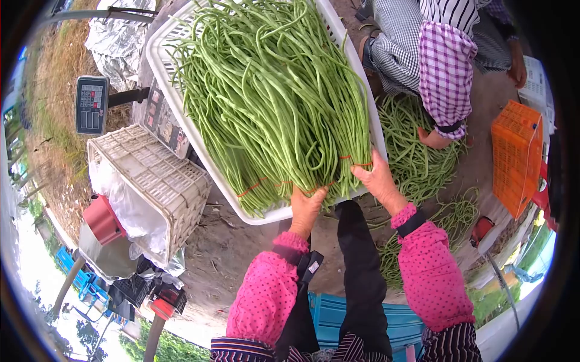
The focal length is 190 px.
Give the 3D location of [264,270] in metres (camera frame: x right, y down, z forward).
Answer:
(-0.028, 0.175, 0.313)

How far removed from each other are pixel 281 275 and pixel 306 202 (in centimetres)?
15.9

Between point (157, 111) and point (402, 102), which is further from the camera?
point (157, 111)

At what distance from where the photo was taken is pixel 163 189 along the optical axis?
0.591 m

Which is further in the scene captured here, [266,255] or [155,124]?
[155,124]

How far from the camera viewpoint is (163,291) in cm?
162.2

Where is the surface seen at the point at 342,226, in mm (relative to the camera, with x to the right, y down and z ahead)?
(221, 174, 609)

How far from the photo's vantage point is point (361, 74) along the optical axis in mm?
301

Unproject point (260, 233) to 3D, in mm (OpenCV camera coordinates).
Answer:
(-99, 312, 983)

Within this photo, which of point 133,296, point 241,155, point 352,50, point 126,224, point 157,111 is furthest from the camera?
point 133,296

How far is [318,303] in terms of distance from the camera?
0.670m

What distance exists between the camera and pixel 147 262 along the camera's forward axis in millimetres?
1340

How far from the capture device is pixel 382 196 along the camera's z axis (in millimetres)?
306

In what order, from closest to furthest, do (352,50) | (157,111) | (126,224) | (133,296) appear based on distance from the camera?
(352,50)
(126,224)
(157,111)
(133,296)

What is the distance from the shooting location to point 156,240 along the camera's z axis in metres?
0.639

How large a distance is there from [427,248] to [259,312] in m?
0.300

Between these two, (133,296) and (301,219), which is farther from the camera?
(133,296)

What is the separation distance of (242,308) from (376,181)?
332mm

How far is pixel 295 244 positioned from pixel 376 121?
30.3cm

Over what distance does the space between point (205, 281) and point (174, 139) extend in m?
1.323

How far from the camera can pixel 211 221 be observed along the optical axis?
1.007 metres

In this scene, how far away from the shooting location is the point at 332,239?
92.6 cm

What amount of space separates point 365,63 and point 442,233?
22.15 inches
